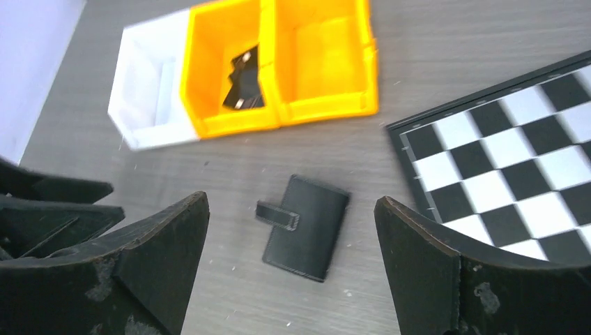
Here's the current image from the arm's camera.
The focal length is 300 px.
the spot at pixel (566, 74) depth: 305 mm
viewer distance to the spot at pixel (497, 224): 287 mm
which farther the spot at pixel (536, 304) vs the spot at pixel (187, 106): the spot at pixel (187, 106)
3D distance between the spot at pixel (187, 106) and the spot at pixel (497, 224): 372 mm
